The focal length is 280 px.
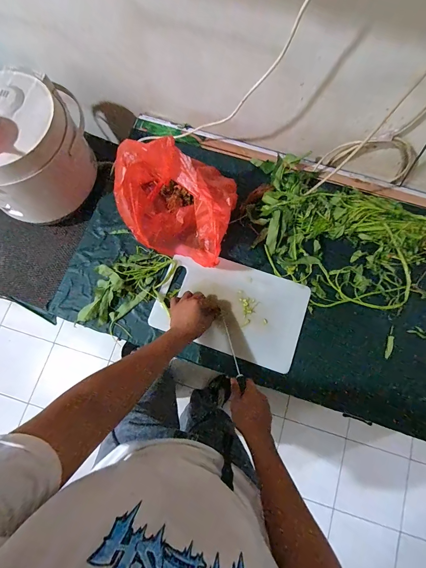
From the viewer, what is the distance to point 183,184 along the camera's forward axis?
0.642m

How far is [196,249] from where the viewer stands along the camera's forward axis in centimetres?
71.5

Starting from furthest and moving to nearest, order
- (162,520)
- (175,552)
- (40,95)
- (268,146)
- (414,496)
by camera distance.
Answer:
1. (414,496)
2. (268,146)
3. (40,95)
4. (162,520)
5. (175,552)

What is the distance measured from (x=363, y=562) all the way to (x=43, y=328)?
1.855 metres

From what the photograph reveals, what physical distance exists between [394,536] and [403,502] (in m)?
0.143

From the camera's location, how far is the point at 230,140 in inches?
32.55

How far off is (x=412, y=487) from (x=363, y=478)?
0.718 ft

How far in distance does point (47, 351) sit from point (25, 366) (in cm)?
15.4

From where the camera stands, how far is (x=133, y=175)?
58.1 centimetres

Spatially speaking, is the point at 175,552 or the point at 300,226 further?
the point at 300,226

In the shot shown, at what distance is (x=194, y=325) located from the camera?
635mm

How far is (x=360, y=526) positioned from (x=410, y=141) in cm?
154.0

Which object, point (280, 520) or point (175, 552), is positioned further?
point (280, 520)

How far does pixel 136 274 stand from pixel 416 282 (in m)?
0.731

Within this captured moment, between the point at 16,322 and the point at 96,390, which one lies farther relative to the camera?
the point at 16,322

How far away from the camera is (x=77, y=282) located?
731mm

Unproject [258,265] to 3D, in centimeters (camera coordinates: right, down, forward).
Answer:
(12.0, -4.9, 74.7)

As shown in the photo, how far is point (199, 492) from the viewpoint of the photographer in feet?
1.182

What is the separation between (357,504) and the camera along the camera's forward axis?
126.9 centimetres

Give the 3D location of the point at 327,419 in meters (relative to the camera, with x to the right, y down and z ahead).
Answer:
(0.545, 0.648, 1.347)

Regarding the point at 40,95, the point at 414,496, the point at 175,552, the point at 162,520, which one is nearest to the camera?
the point at 175,552

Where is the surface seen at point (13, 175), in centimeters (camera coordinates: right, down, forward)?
(-45.1, -24.7, 64.0)

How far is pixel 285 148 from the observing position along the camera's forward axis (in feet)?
2.592
